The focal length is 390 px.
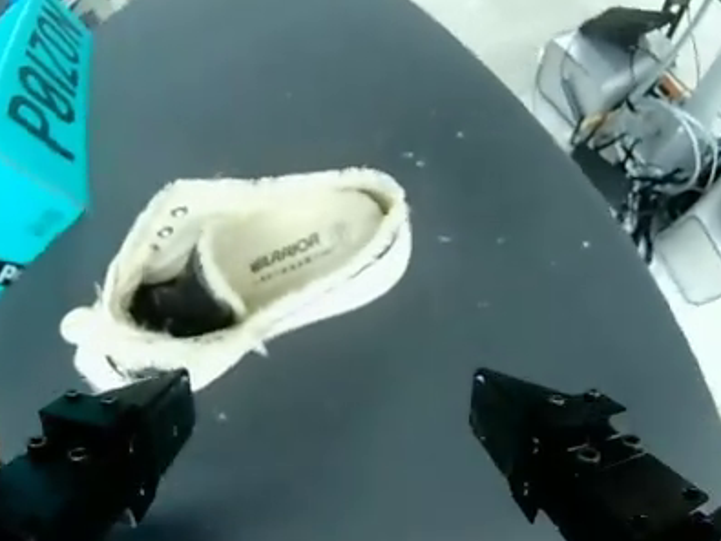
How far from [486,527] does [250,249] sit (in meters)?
0.243

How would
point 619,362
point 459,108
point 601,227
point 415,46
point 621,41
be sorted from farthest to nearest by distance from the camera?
point 621,41
point 415,46
point 459,108
point 601,227
point 619,362

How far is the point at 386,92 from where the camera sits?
0.297m

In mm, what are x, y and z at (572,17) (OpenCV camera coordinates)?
(914, -1033, 1181)

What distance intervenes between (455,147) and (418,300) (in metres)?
0.118

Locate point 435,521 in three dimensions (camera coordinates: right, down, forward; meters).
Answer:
(0.051, 0.163, 0.210)

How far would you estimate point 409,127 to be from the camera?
0.933ft

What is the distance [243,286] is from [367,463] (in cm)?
14.2

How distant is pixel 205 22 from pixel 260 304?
0.373 meters

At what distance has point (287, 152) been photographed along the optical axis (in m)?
0.297

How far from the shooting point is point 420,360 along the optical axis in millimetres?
240

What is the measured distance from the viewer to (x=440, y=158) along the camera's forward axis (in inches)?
10.76

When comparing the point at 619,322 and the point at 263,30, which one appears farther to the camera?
the point at 263,30

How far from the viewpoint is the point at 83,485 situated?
0.050 meters

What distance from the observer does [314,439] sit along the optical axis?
0.779 feet

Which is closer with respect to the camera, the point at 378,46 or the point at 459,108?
the point at 459,108

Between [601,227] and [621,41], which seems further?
[621,41]

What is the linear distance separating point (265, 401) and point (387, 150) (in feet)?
0.662

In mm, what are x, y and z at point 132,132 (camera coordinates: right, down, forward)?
(-244, -146, 344)

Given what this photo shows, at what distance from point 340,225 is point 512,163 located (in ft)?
0.445

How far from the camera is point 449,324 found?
9.54 inches

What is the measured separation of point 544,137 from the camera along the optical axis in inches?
10.38

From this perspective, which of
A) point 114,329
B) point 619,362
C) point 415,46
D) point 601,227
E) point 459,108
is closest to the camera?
point 114,329
